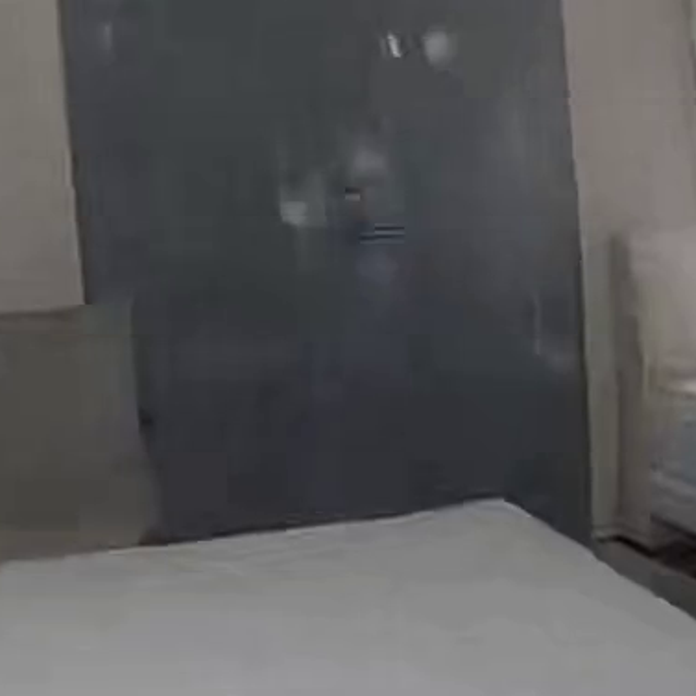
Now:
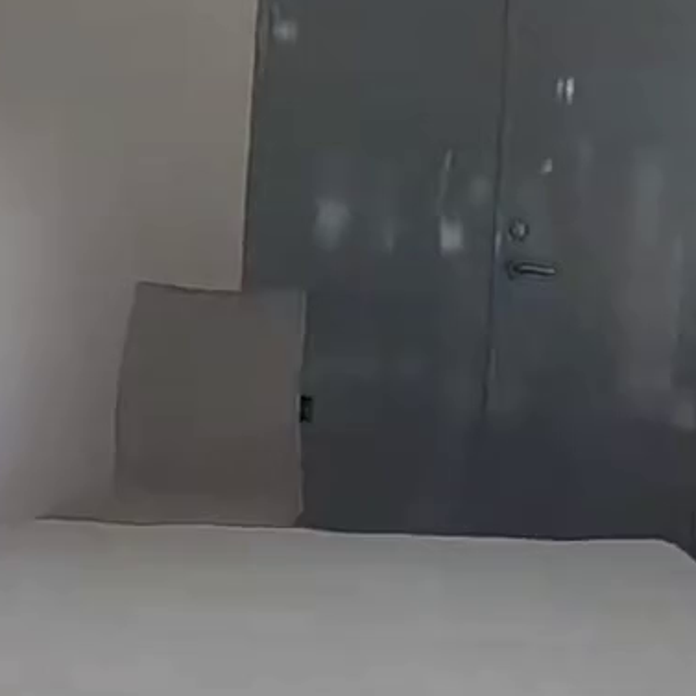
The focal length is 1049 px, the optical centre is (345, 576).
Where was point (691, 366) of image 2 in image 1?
[553, 307]
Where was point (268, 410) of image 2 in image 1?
[109, 428]
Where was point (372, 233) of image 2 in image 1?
[210, 225]
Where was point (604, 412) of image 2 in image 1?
[470, 366]
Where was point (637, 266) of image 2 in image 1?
[481, 215]
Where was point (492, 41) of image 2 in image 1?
[300, 12]
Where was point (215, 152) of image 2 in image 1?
[37, 168]
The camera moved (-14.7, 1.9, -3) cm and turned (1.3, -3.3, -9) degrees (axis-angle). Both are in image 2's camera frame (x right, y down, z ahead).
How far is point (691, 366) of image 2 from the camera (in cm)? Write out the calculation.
In image 1: (553, 307)
Lens distortion: too large to triangulate
Depth by eye: about 302.2 cm
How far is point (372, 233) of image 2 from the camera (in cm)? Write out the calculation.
In image 1: (210, 225)
Lens distortion: too large to triangulate
Depth by eye: about 284.9 cm
